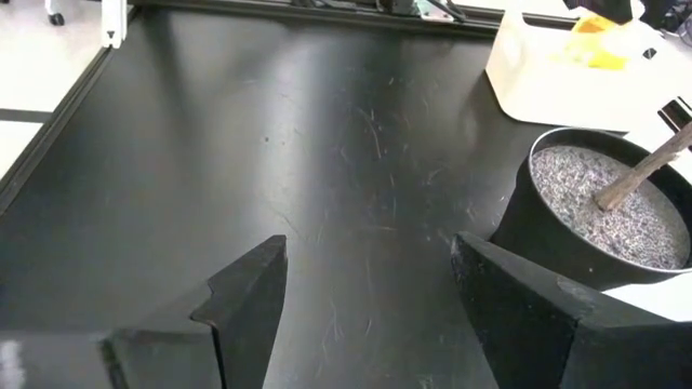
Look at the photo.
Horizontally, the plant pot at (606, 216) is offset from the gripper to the right.
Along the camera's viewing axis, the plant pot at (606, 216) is 9in out.
